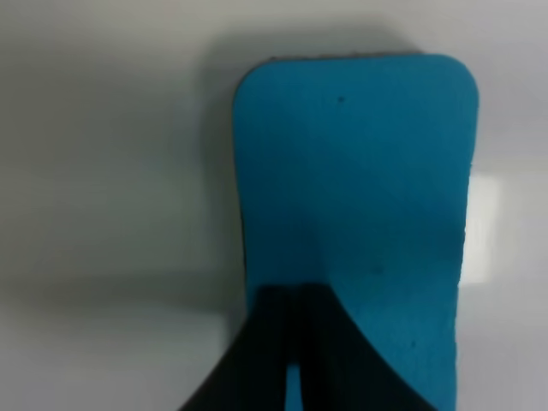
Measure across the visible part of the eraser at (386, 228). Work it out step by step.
Real size: about 4.8 cm
Edge pixels: (243, 217), (464, 234)
Apparent size = sqrt((464 - 243)^2 + (234 - 217)^2) = 222 px
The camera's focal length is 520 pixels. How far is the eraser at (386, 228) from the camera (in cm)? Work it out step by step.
Depth = focal length * real size / apparent size = 520 * 4.8 / 222 = 11.2 cm
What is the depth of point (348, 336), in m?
0.09
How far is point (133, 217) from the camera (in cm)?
11.7
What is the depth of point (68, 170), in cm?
11.3
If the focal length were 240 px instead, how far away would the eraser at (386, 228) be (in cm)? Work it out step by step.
Depth = focal length * real size / apparent size = 240 * 4.8 / 222 = 5.2 cm
